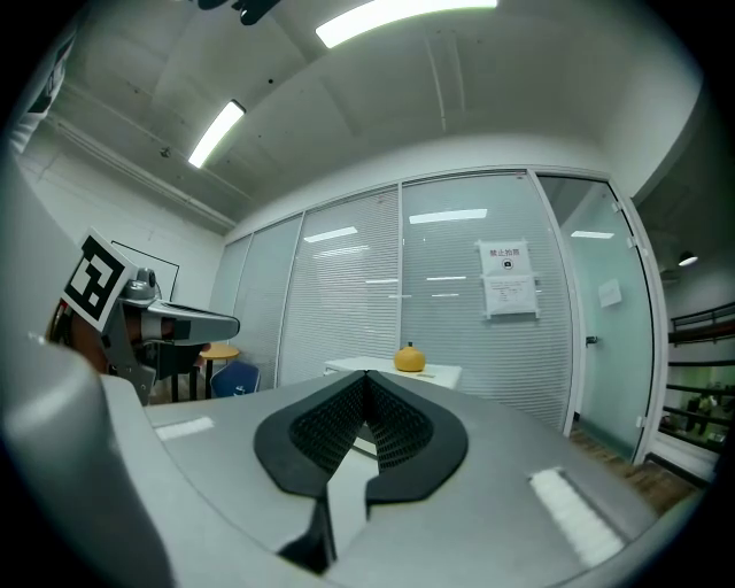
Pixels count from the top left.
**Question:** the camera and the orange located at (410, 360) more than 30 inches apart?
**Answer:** No.

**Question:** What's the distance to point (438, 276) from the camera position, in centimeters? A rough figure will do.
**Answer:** 104 centimeters.

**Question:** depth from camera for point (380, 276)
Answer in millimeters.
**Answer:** 1199 millimeters.

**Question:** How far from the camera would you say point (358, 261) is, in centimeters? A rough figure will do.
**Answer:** 131 centimeters.

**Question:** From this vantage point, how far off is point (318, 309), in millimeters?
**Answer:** 1344 millimeters.

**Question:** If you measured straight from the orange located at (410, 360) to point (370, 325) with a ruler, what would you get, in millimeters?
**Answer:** 677 millimeters.

